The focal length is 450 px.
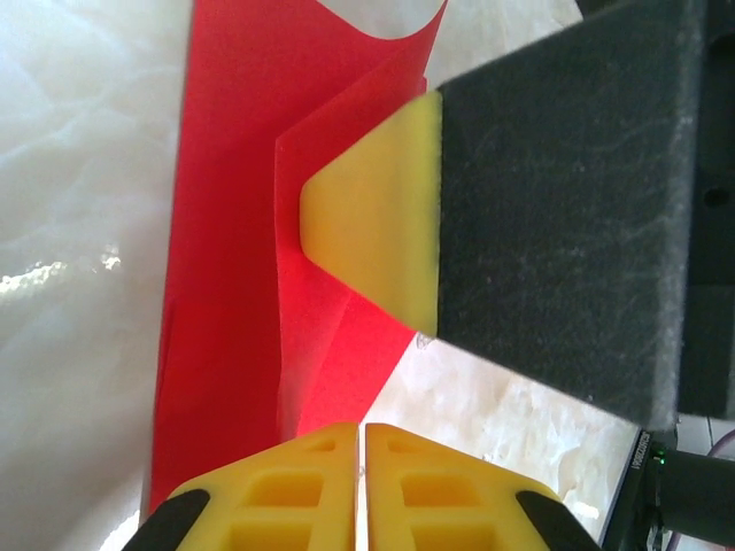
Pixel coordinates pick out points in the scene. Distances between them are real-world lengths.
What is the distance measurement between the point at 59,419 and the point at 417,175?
0.083 metres

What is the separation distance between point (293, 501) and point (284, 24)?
0.122 metres

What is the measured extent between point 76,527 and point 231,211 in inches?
2.94

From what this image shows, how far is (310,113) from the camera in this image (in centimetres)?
13.4

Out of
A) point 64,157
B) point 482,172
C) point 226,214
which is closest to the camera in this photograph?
point 482,172

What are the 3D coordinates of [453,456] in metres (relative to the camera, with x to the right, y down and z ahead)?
(0.015, 0.029, 0.075)

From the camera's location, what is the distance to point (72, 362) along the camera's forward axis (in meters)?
0.089

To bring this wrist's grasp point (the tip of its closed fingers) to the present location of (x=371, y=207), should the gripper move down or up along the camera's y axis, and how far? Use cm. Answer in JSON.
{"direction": "up", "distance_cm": 4.6}

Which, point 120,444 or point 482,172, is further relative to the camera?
point 120,444

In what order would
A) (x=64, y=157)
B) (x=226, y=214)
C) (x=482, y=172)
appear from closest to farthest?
(x=482, y=172)
(x=64, y=157)
(x=226, y=214)

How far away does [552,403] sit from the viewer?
0.835 feet

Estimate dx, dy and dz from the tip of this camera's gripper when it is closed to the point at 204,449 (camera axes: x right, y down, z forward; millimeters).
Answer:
(-38, 6, 13)

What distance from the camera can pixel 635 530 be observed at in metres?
0.325

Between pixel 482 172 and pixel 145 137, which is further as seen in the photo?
pixel 145 137

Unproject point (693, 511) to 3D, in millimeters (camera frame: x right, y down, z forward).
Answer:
(236, 164, 316)

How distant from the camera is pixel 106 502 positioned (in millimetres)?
93

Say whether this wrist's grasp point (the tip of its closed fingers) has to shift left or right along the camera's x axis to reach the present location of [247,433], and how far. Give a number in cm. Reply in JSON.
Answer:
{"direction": "left", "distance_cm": 2.9}

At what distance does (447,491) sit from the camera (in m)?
0.072

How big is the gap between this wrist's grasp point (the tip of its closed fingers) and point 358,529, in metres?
0.065

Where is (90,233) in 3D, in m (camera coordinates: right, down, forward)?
(-0.056, -0.010, 0.093)

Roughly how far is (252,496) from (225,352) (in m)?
0.050

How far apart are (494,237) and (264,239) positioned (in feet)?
0.252

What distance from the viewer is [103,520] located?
9.2cm

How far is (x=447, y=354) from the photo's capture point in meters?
0.181

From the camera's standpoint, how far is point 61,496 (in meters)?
0.087

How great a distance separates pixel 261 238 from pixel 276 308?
0.75 inches
